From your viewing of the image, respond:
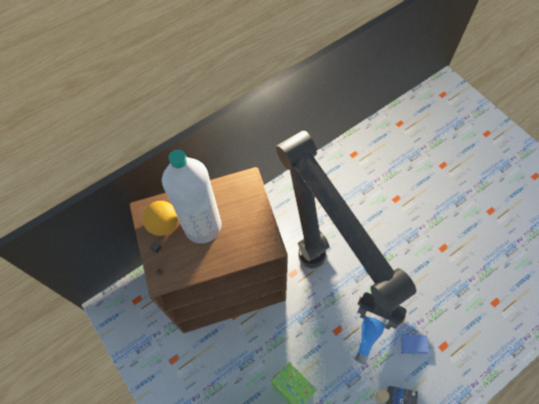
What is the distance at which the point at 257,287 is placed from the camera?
1.342m

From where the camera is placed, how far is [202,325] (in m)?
1.433

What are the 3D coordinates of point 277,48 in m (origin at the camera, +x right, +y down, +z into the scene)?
(0.048, -0.929, 2.909)

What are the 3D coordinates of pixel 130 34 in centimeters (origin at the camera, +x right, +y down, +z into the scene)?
(-86.3, -103.5, 298.1)

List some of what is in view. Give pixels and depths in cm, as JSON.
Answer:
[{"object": "box", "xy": [414, 344], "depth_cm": 137.2}]

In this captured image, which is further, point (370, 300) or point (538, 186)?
point (538, 186)

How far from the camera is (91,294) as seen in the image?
57.52 inches

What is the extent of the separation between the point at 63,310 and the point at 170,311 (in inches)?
47.65

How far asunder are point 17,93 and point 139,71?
0.711 m

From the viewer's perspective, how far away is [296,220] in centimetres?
158.4

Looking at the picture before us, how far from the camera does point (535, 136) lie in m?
2.597

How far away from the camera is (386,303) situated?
1023mm

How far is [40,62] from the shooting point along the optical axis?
114.02 inches

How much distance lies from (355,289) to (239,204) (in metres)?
0.535

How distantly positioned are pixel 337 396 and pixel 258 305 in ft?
1.109

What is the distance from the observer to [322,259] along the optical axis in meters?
1.485

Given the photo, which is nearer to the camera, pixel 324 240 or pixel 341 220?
pixel 341 220

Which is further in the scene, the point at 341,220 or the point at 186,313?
the point at 186,313
